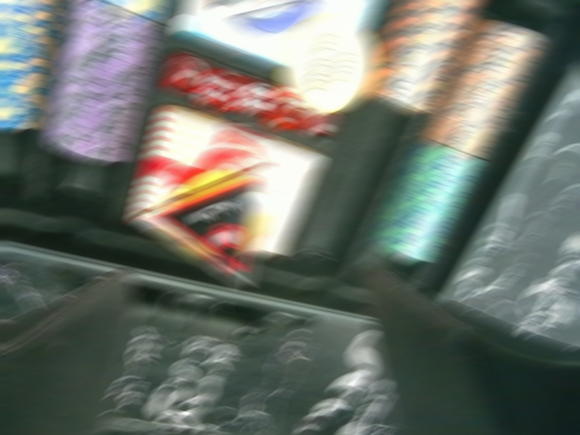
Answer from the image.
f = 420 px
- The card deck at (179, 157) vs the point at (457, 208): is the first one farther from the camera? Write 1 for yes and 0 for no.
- 0
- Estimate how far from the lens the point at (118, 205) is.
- 0.224 m.
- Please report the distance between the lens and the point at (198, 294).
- 0.233 m.
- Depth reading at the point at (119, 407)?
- 0.309 m.
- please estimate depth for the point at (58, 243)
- 0.205 m.
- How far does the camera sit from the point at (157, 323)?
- 0.262 m.
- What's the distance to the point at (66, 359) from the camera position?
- 0.090 m.
